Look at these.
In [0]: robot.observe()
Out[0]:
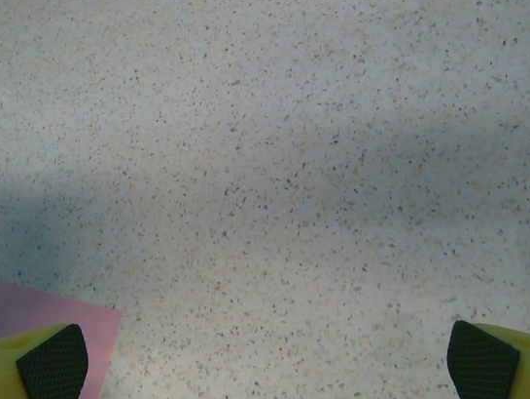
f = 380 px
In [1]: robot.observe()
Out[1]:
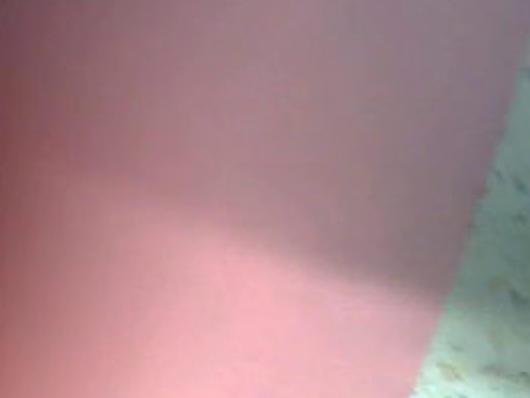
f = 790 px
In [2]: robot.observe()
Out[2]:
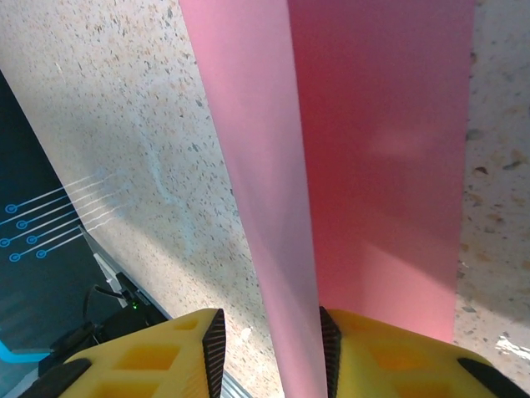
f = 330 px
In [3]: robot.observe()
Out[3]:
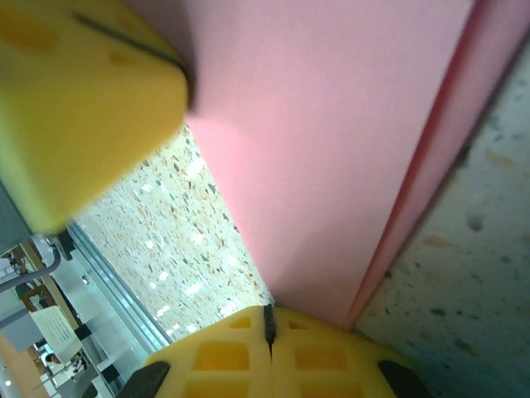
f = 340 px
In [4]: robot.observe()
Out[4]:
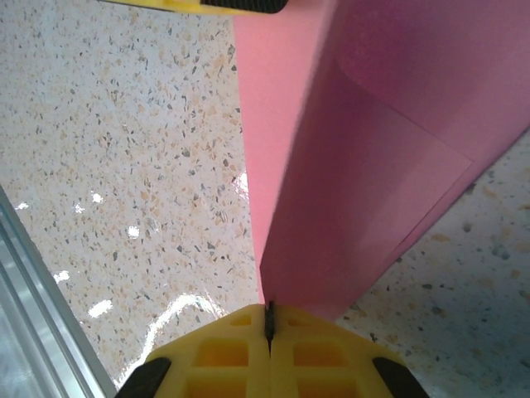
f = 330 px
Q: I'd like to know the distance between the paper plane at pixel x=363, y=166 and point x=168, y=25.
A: 9.6cm
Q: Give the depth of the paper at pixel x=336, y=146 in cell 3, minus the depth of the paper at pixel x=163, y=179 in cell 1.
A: -8.6cm
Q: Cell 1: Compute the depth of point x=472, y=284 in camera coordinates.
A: 11.7cm
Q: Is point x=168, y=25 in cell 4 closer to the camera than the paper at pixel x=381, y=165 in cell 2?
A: No
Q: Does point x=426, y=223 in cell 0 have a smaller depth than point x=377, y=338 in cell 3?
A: No
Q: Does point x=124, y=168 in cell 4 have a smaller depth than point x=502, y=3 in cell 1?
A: No
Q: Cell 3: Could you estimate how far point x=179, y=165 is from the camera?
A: 9.7cm
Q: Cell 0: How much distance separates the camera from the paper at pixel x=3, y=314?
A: 31.0cm
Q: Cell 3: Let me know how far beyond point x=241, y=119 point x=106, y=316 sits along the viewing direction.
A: 29.1cm
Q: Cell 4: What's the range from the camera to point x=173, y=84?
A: 12.9cm
